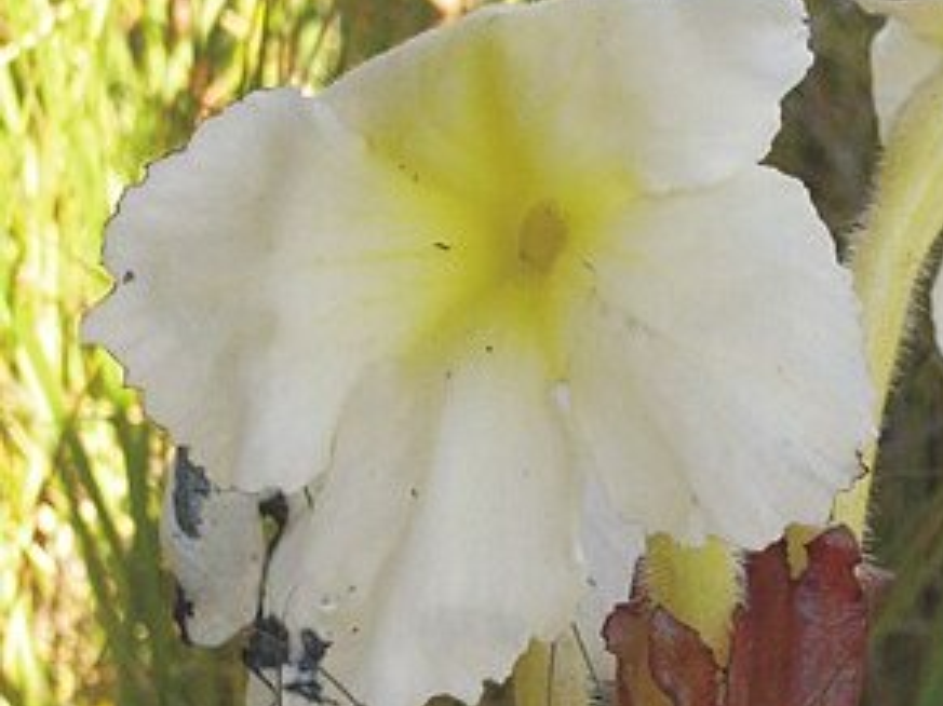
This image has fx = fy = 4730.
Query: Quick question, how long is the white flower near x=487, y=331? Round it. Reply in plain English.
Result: The longest measurement of the white flower near x=487, y=331 is around 6 centimetres.
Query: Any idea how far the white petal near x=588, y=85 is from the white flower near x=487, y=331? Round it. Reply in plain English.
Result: The Euclidean distance from the white petal near x=588, y=85 to the white flower near x=487, y=331 measures 2 centimetres.
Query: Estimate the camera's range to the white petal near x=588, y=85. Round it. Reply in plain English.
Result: The z-distance from the camera to the white petal near x=588, y=85 is 35 centimetres.
